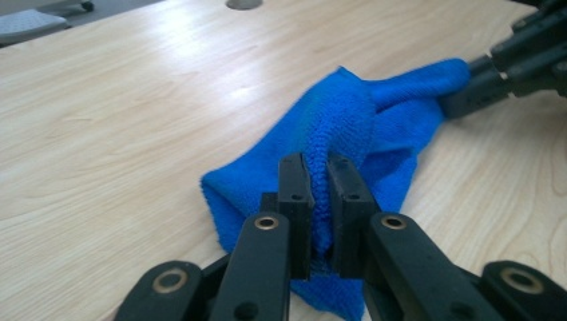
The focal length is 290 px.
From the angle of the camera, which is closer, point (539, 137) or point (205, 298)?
point (205, 298)

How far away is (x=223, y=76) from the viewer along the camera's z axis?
27.0cm

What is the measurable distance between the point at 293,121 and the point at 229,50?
168 mm

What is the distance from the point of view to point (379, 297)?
6.9cm

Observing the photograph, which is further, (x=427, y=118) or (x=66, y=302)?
(x=427, y=118)

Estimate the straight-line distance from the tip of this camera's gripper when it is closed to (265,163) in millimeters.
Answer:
54

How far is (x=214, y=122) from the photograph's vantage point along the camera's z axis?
8.98 inches

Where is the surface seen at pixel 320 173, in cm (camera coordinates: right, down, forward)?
(1.3, 0.4, 10.0)

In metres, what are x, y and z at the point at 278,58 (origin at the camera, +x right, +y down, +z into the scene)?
(-0.005, -0.102, 0.290)

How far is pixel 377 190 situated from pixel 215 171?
8.9 centimetres

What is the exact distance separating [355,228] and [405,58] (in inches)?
10.34

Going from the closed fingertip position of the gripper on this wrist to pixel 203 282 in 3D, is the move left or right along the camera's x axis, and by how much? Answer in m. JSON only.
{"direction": "left", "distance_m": 0.026}

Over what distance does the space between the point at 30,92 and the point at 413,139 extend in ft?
1.056

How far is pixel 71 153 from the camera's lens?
0.684ft

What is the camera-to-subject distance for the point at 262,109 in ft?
0.781

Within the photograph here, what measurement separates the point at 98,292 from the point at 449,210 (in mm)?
199

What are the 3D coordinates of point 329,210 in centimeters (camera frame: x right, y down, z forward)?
(1.4, 1.6, 9.2)

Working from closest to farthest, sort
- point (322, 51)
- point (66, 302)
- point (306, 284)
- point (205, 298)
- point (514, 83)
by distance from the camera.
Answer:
1. point (205, 298)
2. point (306, 284)
3. point (66, 302)
4. point (514, 83)
5. point (322, 51)

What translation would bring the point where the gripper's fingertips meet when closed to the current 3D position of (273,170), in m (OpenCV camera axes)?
(-0.015, -0.002, 0.044)

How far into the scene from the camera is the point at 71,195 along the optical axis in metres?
0.184

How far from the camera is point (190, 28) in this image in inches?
13.25

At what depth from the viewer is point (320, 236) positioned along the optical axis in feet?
0.291

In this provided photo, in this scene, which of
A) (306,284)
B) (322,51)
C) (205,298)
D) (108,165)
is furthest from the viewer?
(322,51)

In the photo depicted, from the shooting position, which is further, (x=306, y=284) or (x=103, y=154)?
(x=103, y=154)

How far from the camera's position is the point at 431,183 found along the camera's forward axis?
18.7 cm

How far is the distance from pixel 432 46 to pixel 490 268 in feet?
1.003

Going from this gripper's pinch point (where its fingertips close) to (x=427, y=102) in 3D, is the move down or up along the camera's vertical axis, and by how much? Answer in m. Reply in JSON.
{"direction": "up", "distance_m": 0.048}
